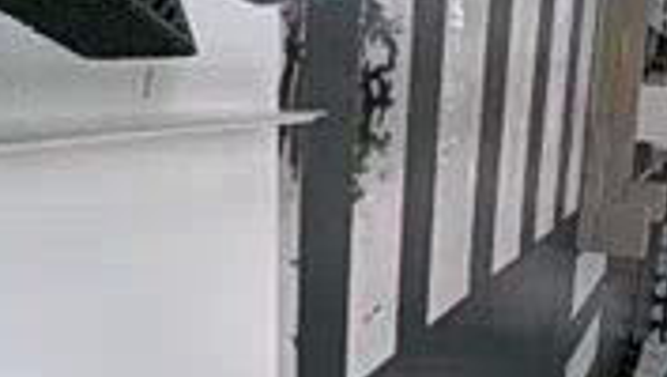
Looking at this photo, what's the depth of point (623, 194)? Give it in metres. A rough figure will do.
7.3 metres, roughly.
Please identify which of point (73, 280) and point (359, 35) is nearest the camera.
The nearer one is point (73, 280).
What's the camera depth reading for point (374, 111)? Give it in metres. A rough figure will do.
Approximately 2.6 metres.
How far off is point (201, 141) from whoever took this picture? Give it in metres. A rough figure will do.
About 0.5 metres.
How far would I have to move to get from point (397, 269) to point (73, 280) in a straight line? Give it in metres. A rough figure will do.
Just about 2.5 metres.
